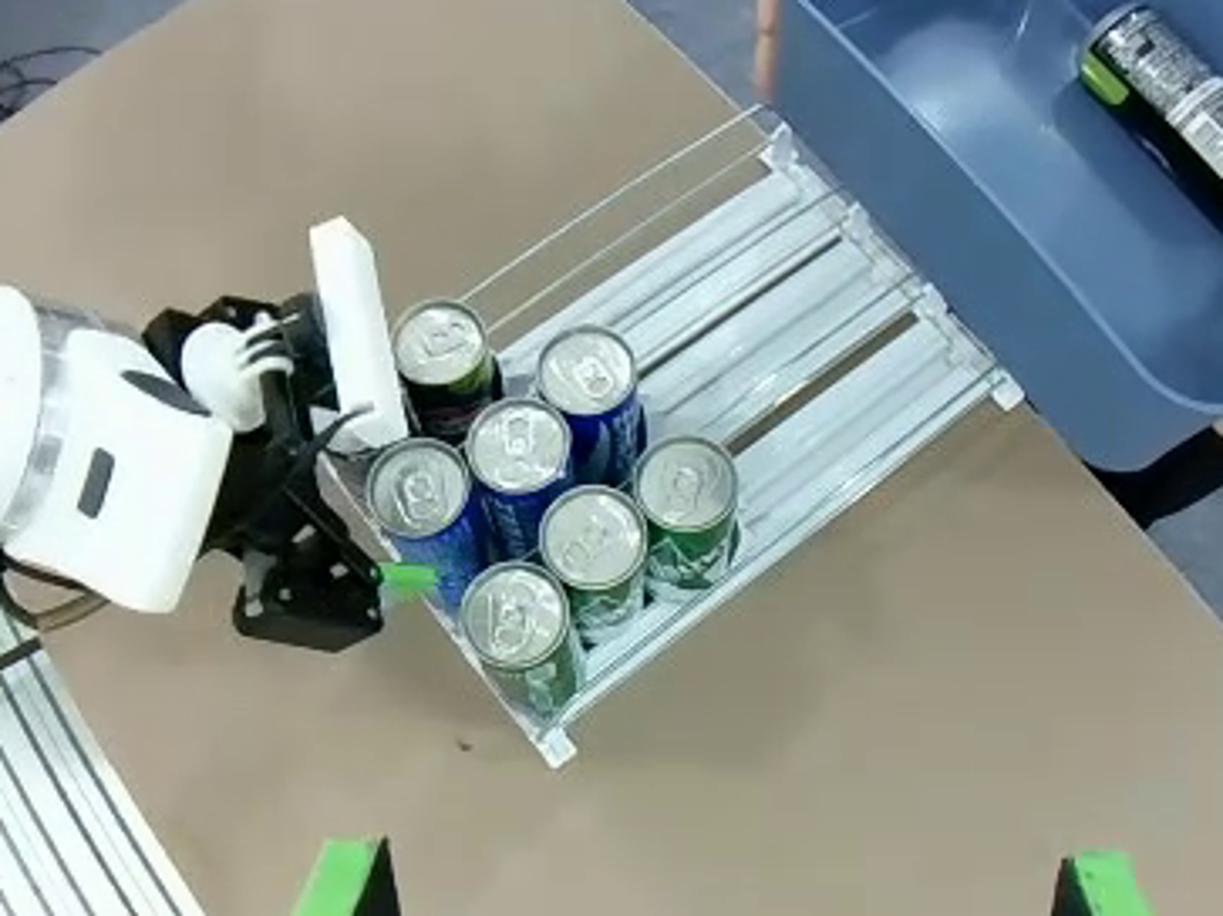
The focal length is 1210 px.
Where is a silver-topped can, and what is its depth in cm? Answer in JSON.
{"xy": [594, 527], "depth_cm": 57.8}
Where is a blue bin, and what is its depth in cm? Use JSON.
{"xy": [941, 11], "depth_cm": 61.8}
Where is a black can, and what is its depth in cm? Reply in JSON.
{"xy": [1180, 106], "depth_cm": 54.1}
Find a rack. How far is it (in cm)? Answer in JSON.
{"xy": [790, 341], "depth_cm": 76.4}
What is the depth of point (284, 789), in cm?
67.2
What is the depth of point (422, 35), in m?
0.84
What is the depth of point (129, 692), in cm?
68.6
